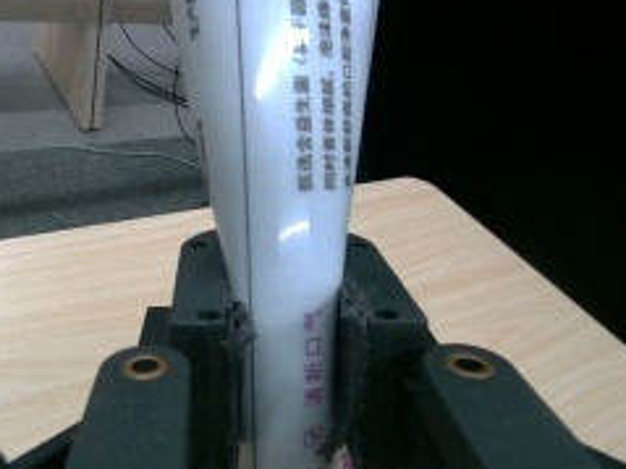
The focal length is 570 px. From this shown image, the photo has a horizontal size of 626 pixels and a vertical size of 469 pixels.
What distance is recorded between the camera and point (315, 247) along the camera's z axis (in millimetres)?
87

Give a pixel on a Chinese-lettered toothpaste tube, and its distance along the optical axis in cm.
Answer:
[284,119], 8.2 cm

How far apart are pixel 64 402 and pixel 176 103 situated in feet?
5.540

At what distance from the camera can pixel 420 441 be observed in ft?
0.253

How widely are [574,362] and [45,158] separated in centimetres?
135.9

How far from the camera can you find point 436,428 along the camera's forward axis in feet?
0.225

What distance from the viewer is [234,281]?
8.7cm

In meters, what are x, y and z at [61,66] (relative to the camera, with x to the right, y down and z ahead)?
(-0.751, -0.504, 1.613)

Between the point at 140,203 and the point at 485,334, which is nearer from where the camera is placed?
the point at 485,334

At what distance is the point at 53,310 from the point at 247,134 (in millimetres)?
277

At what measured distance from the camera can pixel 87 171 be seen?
4.703 ft

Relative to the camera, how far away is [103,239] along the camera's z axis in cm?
37.2

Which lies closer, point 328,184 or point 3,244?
point 328,184

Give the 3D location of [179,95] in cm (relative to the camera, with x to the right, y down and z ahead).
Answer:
(-45.6, -47.3, 189.3)

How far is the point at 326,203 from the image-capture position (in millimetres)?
86

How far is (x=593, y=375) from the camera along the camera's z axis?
423 mm

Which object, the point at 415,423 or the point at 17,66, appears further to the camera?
the point at 17,66
